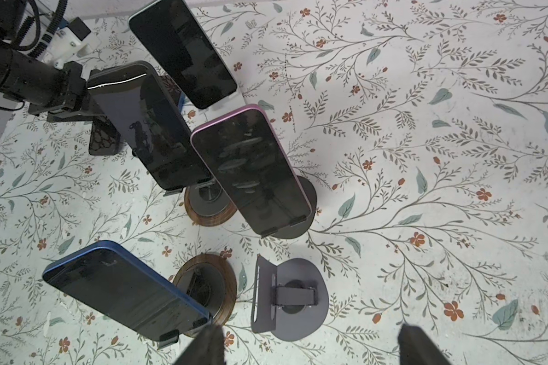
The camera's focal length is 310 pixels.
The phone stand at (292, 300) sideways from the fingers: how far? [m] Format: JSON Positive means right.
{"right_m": -0.018}

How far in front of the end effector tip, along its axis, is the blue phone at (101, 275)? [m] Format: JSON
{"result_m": 0.137}

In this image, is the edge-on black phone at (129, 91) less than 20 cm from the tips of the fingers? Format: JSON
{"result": false}

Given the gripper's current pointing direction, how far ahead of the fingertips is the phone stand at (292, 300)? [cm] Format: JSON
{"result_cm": 16.6}

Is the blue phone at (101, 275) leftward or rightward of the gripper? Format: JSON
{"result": "left"}

